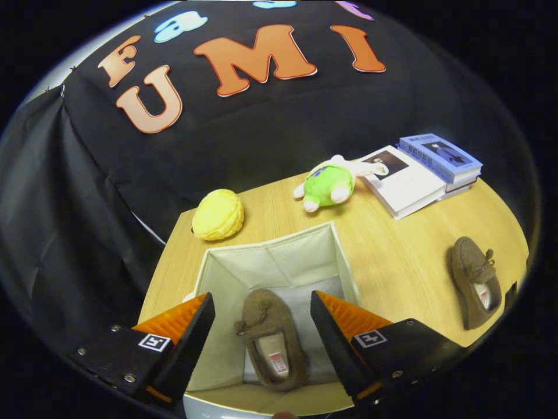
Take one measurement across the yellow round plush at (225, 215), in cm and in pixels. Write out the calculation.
Actual size ≈ 14.4 cm
Edges: (193, 215), (244, 215)
Size in the image = 244 − 193 = 51 px
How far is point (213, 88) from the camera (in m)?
0.503
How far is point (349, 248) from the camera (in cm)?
36.5
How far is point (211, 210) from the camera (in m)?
0.490
